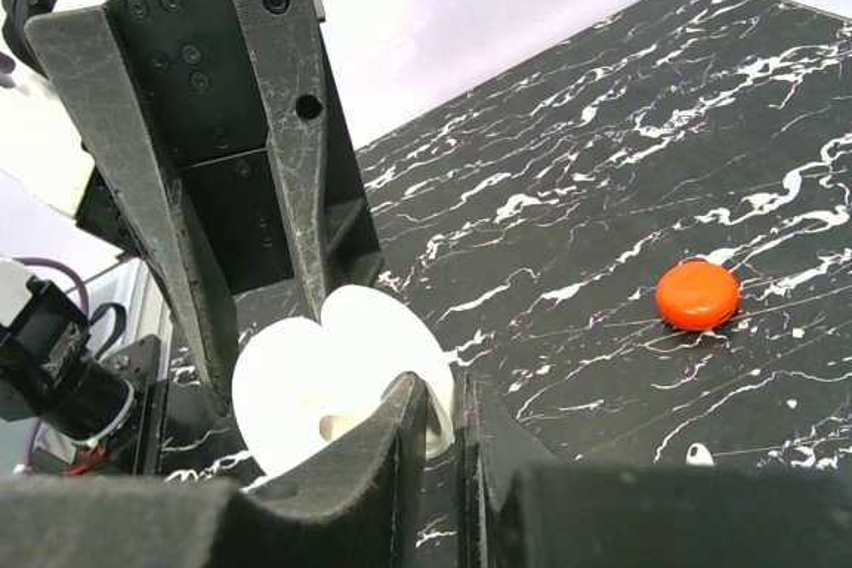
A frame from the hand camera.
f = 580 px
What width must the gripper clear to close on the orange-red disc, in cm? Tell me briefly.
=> The orange-red disc has a width of 4.8 cm.
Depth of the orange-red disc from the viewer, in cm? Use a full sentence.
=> The camera's distance to the orange-red disc comes out to 35.5 cm.
